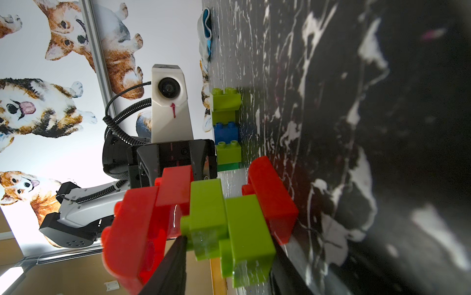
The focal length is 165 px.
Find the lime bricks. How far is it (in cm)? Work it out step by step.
Pixel: (244, 229)
Edge pixels: (220, 244), (270, 236)
Size in the image = √((270 - 220)² + (244 - 236)²) = 51 px
True size ≈ 2.3 cm
Depth = focal length × true size / size in the image = 165 × 2.3 / 51 = 7.4 cm
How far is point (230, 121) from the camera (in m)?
0.21
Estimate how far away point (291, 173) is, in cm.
8.4
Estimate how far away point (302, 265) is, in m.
0.08
